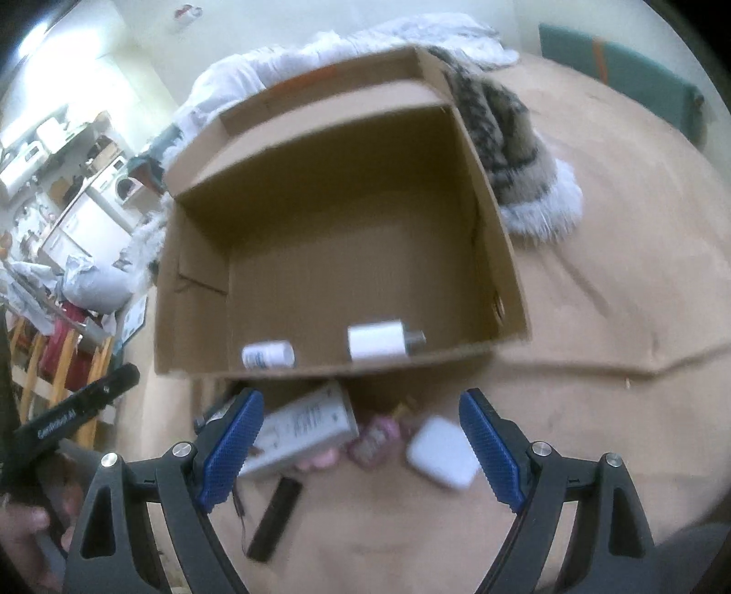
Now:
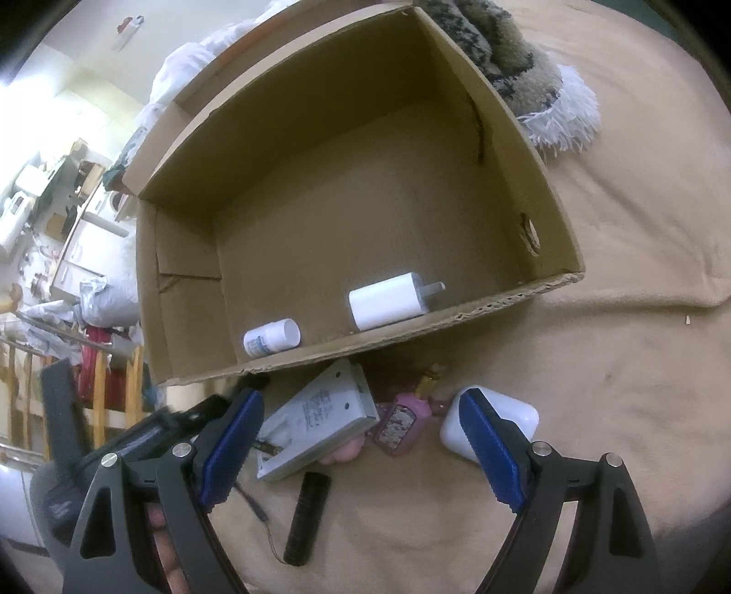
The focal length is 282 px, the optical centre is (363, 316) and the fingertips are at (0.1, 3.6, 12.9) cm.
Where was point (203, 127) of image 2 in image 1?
[251, 159]
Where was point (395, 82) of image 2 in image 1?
[421, 163]
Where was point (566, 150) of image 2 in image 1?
[545, 240]
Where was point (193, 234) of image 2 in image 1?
[212, 247]
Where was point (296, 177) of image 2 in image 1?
[317, 221]
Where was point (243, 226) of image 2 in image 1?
[259, 252]
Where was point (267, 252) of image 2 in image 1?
[278, 280]
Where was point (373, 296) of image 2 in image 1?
[368, 334]
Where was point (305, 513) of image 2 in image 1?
[275, 513]
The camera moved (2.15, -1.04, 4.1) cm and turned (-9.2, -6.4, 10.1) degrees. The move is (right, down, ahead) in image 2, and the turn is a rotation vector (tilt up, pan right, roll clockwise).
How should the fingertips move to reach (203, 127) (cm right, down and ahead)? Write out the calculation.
Same point in image 1: (251, 159)
Lens distortion: too large to triangulate
Estimated depth: about 15.2 cm
Right of the camera: about -12.2 cm
Down from the camera: about -14.4 cm
From the fingertips = (right, down, depth) - fingertips = (-12.2, -14.4, 15.2) - (0.1, 3.6, 12.9) = (-12.3, -18.0, 2.3) cm
Is that point where the fingertips would close? no
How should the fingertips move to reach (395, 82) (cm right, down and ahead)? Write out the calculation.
Same point in image 1: (421, 163)
Lens distortion: too large to triangulate
Estimated depth: about 16.0 cm
Right of the camera: about 2.5 cm
Down from the camera: about -18.0 cm
From the fingertips = (right, down, depth) - fingertips = (2.5, -18.0, 16.0) - (0.1, 3.6, 12.9) = (2.4, -21.6, 3.1) cm
Is that point where the fingertips would close? no
